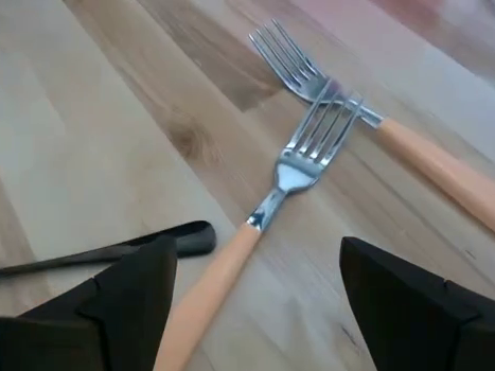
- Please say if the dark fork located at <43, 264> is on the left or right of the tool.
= left
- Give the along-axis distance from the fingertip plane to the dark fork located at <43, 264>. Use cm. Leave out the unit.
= 4.3
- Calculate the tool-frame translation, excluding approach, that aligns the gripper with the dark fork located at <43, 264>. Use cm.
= left: 9.7, then down: 3.2
